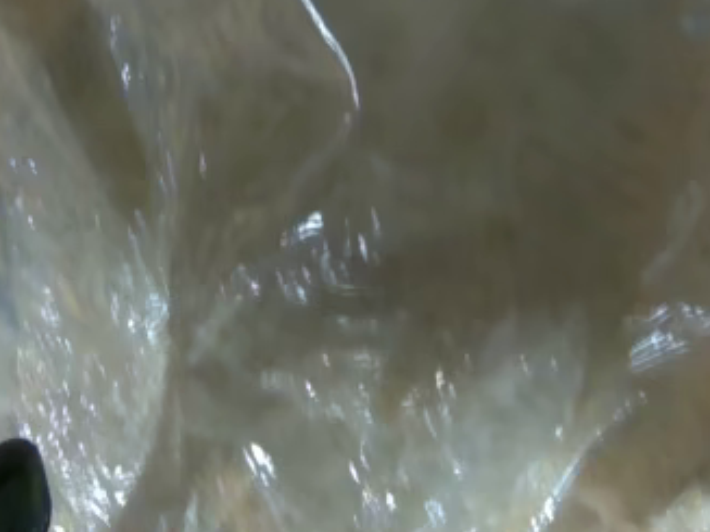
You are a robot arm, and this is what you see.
Q: Based on the wrist camera image, which vertical direction must the end effector shift to point directly at the white plastic packet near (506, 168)? Up.
how much further does the gripper need to advance to be level with the white plastic packet
Round it. 3 cm.
Left of the end effector or right of it, where's the white plastic packet? Right.
